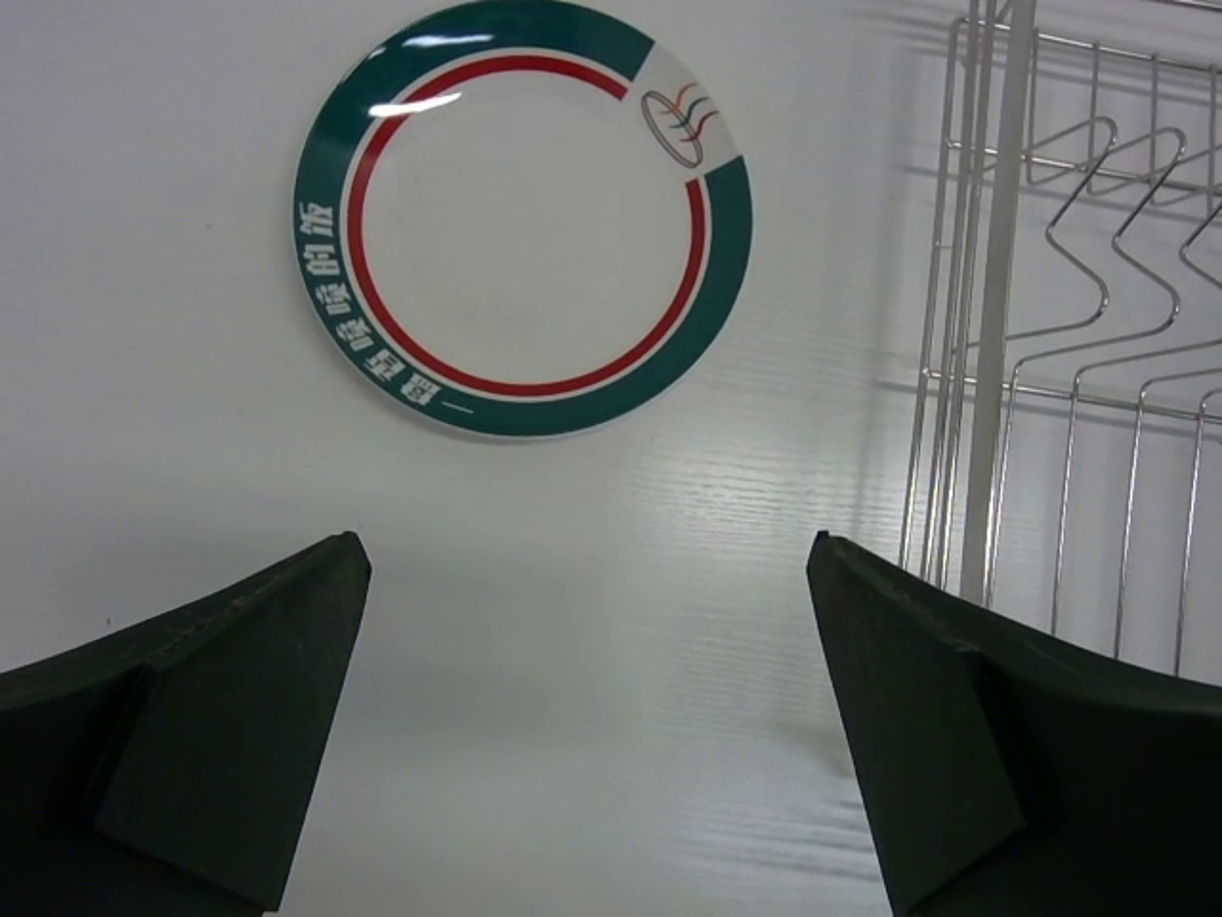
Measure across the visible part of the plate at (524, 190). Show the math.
Real size ≈ 20.1 cm
Edge pixels: (293, 218), (751, 218)
Size in the image = 751 − 293 = 458 px
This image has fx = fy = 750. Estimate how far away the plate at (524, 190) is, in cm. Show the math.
Distance from the camera = focal length × real size ÷ size in the image = 750 × 20.1 ÷ 458 = 32.9 cm
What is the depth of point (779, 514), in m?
0.339
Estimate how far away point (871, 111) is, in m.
0.360
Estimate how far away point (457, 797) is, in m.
0.318
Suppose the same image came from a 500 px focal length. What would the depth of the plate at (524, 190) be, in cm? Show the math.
Distance from the camera = focal length × real size ÷ size in the image = 500 × 20.1 ÷ 458 = 21.9 cm
